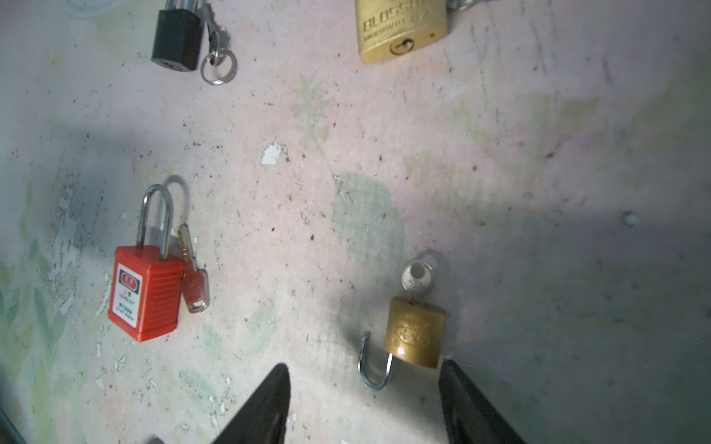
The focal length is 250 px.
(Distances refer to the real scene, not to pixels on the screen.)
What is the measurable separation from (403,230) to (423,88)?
5.4 centimetres

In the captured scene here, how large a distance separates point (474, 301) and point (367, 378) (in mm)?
57

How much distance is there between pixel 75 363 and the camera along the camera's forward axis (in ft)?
0.729

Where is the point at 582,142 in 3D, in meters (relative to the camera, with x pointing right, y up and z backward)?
(0.072, 0.028, -0.081)

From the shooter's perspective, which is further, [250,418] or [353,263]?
[353,263]

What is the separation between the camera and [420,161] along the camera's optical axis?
102mm

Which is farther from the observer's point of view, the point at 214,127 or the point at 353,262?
the point at 214,127

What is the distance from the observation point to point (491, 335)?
0.092 meters

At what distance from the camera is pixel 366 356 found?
0.365 ft

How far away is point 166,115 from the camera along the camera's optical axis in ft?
0.553

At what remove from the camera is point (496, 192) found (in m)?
0.091

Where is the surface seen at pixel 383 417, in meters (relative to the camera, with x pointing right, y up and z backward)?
(0.009, -0.074, -0.108)

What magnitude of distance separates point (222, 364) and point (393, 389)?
10.5 centimetres

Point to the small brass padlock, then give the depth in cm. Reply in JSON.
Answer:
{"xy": [416, 332], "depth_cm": 9.4}

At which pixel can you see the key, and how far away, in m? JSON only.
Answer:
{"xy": [416, 278], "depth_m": 0.098}

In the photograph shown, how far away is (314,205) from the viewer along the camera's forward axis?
0.400 ft

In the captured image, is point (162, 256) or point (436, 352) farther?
point (162, 256)

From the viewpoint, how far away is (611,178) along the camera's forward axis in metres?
0.078

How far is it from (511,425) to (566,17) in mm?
132
